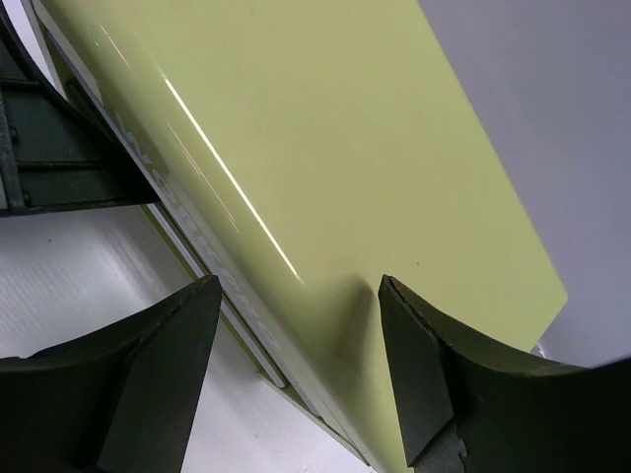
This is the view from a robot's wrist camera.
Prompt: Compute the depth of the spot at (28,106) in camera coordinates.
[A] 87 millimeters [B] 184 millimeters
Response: [B]

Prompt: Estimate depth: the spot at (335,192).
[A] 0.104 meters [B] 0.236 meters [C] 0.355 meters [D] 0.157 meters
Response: [D]

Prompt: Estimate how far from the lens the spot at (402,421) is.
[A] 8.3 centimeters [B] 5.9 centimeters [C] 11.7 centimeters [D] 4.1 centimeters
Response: [C]

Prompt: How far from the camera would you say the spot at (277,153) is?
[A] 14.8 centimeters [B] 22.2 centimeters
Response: [A]

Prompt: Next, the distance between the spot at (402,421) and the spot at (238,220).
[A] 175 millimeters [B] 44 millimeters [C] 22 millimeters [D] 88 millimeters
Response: [D]

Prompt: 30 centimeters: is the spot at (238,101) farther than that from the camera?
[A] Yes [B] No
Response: [B]

